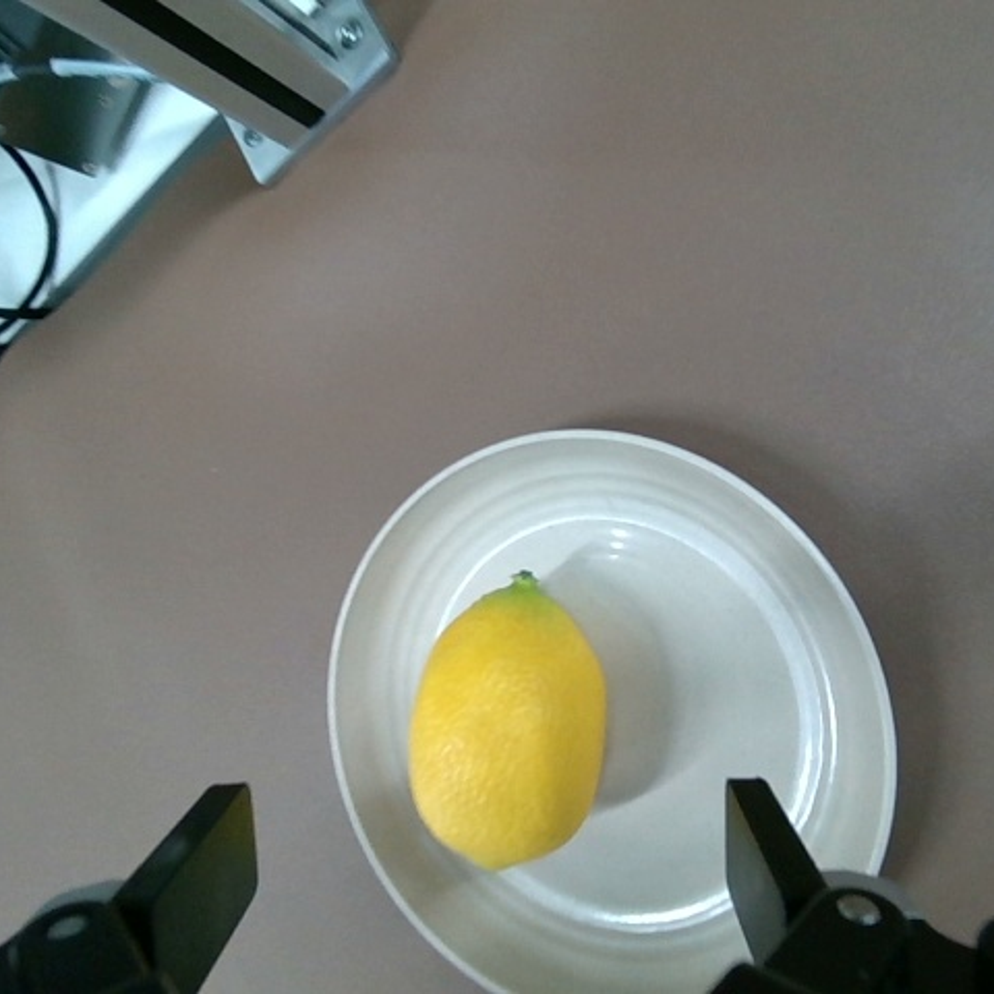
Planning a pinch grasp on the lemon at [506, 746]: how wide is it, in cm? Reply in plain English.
About 5.9 centimetres, judging by the image.
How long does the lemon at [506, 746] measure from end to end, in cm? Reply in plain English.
9.1 centimetres, roughly.
